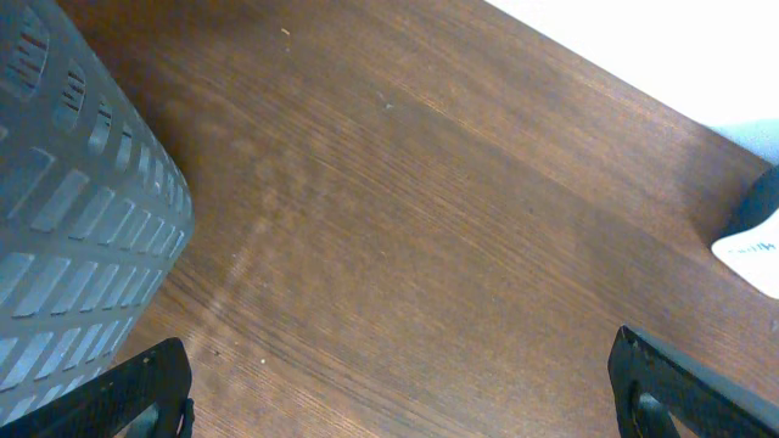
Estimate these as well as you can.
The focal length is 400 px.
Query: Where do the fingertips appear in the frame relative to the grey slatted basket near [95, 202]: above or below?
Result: Below
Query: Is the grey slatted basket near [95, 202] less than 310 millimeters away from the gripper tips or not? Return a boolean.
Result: True
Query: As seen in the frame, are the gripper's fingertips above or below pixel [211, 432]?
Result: Above
